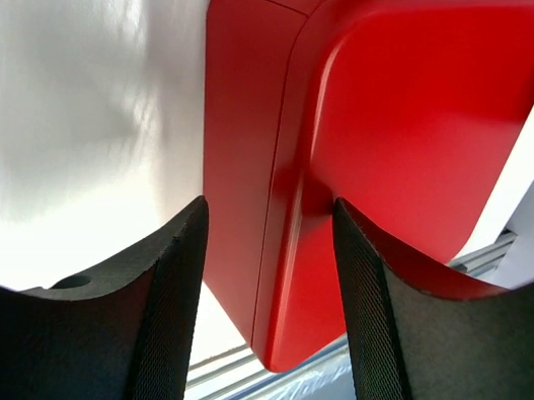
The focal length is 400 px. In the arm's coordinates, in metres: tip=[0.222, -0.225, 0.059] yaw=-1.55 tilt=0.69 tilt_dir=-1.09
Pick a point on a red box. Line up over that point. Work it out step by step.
Red box: pixel (379, 88)
Spot straight below the gripper: (268, 207)
Offset right in the picture ≈ 0.034 m
Offset up in the picture ≈ 0.045 m
Picture right, in the arm's axes = (cos(yaw), sin(yaw)) = (cos(-1.55), sin(-1.55)) = (0.021, -1.000)
Picture up, in the arm's axes = (-sin(yaw), cos(yaw)) = (1.000, 0.021)
Move = offset right × picture right + offset up × picture up = 0.034 × (0.021, -1.000) + 0.045 × (1.000, 0.021) = (0.046, -0.033) m
Target = tip + move = (0.222, -0.225) + (0.046, -0.033) = (0.268, -0.258) m
Length of the move = √(0.046² + (-0.033)²) = 0.057 m
Lined up already (within 0.02 m)? 0.057 ≥ 0.02, so no
